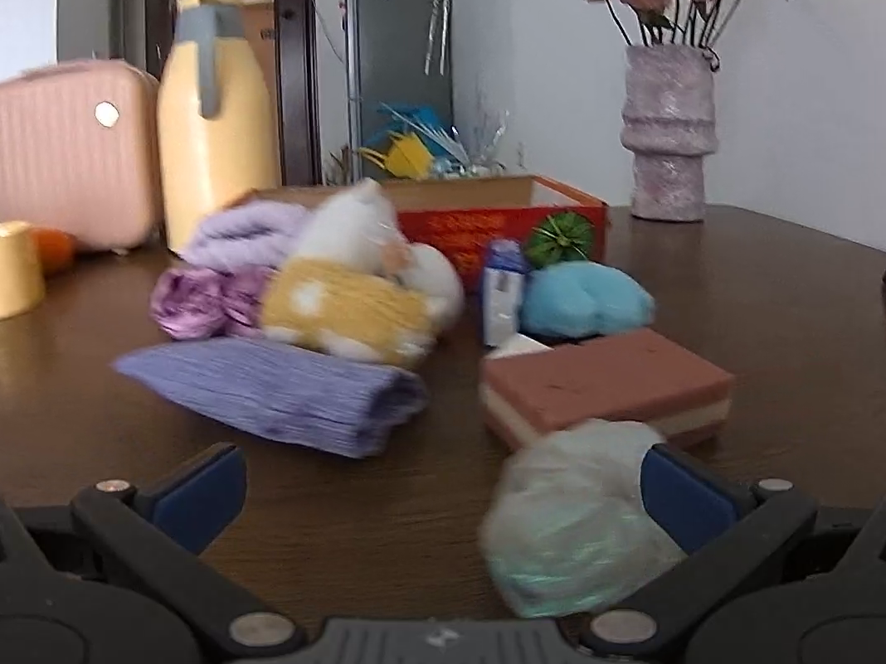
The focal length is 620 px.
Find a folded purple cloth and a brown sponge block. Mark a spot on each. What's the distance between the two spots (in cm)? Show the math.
Folded purple cloth: pixel (284, 393), depth ≈ 26.3 cm
Brown sponge block: pixel (608, 385), depth ≈ 26.3 cm
Offset in the image plane ≈ 14.1 cm
Depth offset = 26.3 − 26.3 = 0.0 cm
Distance = √(offset in the image plane² + depth offset²) = √(14.1² + 0.0²) = 14.1 cm
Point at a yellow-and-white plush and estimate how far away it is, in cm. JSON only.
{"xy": [359, 281], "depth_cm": 33.6}
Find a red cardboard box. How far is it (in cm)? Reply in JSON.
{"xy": [500, 223], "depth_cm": 48.6}
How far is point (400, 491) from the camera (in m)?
0.25
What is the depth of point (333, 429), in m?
0.25
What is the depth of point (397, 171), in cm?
299.9
